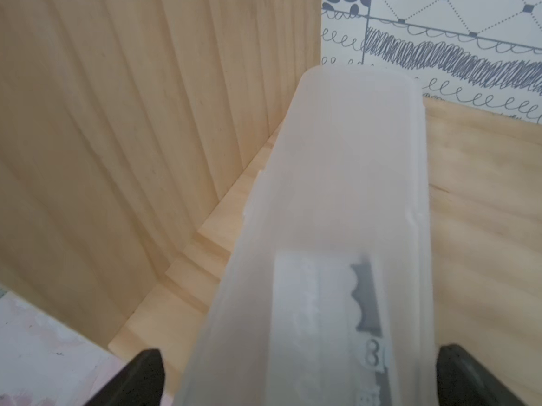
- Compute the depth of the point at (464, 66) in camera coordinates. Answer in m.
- 0.295 m from the camera.
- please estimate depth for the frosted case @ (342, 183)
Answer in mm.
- Roughly 137 mm from the viewpoint.
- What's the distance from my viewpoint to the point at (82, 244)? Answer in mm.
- The camera is 101 mm from the point at (82, 244).
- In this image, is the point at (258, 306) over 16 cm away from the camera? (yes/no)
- No.
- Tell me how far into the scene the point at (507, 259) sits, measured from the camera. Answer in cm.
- Looks like 12.7 cm.
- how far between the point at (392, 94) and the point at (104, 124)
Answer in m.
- I get 0.146 m.
